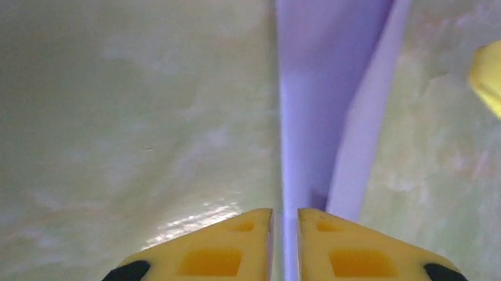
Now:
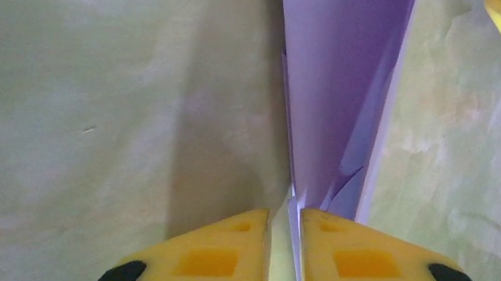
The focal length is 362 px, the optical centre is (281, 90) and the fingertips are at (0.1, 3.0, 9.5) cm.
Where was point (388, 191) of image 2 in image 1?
[373, 223]
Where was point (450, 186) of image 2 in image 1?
[435, 226]
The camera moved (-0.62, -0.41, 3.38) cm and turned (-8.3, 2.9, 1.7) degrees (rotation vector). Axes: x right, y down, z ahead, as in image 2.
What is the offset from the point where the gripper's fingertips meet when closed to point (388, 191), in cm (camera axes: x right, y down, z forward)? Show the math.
In image 1: (373, 223)
Lens distortion: small
Without the rotation = (373, 223) rotated by (8.3, -2.9, -1.7) degrees = (353, 163)
Shift in x = 353 - 388 = -35 px
Pixels from centre = 353 - 281 = 72 px
Depth = (focal length × move right - pixels from centre × move ahead) / shift = (362 × (-0.62) - 72 × 3.38) / (-35) = (-224.44 - 243.36) / (-35) = -467.8 / (-35) = 13.4 cm
Right of the camera = (x - centre x) × depth / focal length = (388 - 281) × 13.4 / 362 = 4.0 cm
Down from the camera = (y - centre y) × depth / focal length = (191 - 90) × 13.4 / 362 = 3.7 cm
Offset = (right, down, depth) - fingertips = (4.0, 3.7, 13.4) - (0.1, 3.0, 9.5) = (3.9, 0.7, 3.9) cm
Between the fingers? no
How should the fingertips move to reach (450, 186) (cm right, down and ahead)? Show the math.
In image 1: (435, 226)
Lens distortion: small
Without the rotation = (435, 226) rotated by (8.3, -2.9, -1.7) degrees = (411, 163)
Shift in x = 411 - 450 = -39 px
Pixels from centre = 411 - 281 = 130 px
Depth = (focal length × move right - pixels from centre × move ahead) / shift = (362 × (-0.62) - 130 × 3.38) / (-39) = (-224.44 - 439.4) / (-39) = -663.84 / (-39) = 17.0 cm
Right of the camera = (x - centre x) × depth / focal length = (450 - 281) × 17.0 / 362 = 7.9 cm
Down from the camera = (y - centre y) × depth / focal length = (186 - 90) × 17.0 / 362 = 4.5 cm
Offset = (right, down, depth) - fingertips = (7.9, 4.5, 17.0) - (0.1, 3.0, 9.5) = (7.8, 1.5, 7.5) cm
Between the fingers? no
